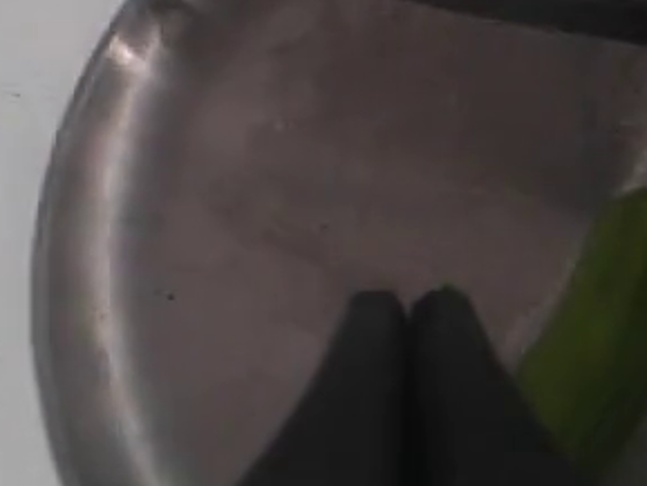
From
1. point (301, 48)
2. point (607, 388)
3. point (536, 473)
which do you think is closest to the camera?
point (536, 473)

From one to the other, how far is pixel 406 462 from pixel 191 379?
0.170 metres

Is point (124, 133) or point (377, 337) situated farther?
point (124, 133)

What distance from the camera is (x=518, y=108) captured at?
272 mm

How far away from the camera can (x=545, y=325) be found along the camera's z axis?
0.243 m

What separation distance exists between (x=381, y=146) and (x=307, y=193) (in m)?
0.022

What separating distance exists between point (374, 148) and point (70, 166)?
0.075m

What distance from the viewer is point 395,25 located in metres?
0.288

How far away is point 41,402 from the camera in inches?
10.33

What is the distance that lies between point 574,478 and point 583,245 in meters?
0.175

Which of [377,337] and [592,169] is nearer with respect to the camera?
[377,337]

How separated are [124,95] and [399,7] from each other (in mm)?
76

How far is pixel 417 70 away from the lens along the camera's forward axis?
282 mm

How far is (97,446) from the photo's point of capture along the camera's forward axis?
0.829 feet

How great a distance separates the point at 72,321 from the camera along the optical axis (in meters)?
0.264

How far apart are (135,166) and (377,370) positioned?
19.1cm

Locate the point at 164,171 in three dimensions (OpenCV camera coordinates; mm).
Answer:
(-40, -18, 280)

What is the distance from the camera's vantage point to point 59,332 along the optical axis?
263 mm

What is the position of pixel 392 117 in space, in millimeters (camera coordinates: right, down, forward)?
(18, -32, 280)

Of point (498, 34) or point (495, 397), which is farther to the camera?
point (498, 34)

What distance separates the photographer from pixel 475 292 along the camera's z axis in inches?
10.18

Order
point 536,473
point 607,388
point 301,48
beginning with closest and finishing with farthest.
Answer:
point 536,473
point 607,388
point 301,48

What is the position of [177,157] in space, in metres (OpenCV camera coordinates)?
(-0.037, -0.022, 0.281)
